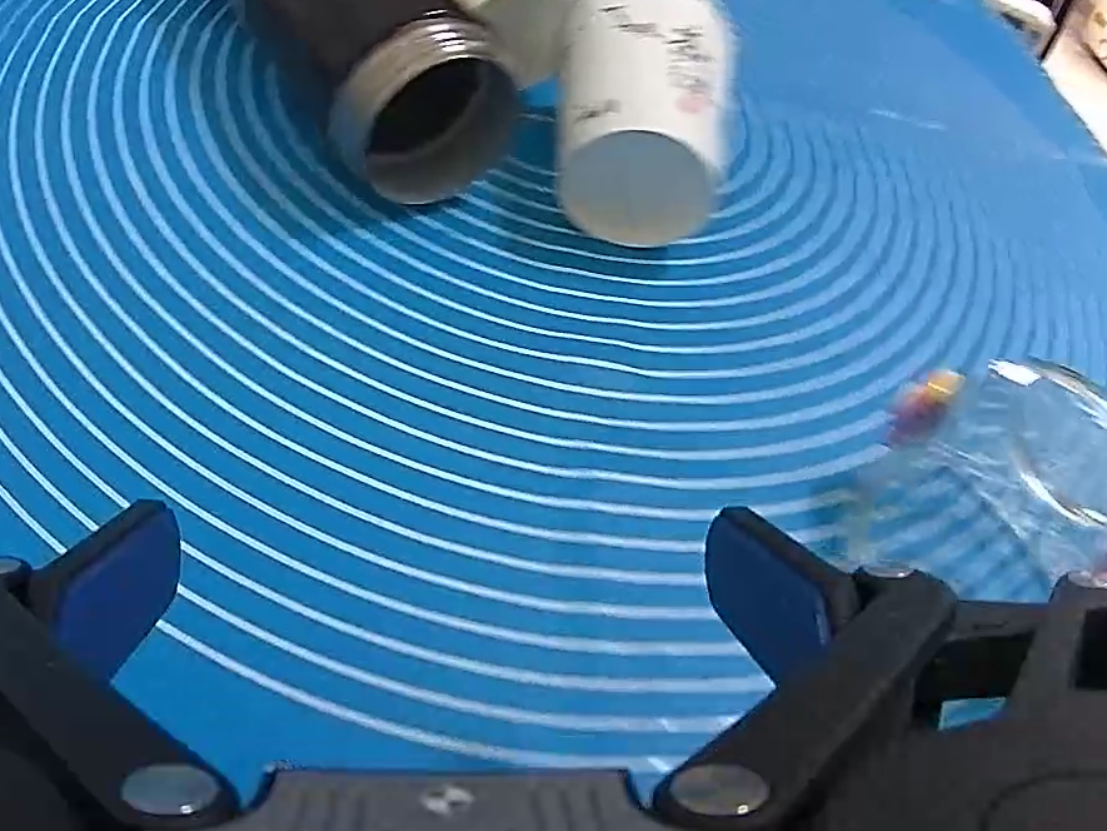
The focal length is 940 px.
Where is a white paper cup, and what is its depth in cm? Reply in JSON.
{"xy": [646, 74], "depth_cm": 28.6}
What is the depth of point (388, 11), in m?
0.275
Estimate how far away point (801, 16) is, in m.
0.479
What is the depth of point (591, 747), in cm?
18.5
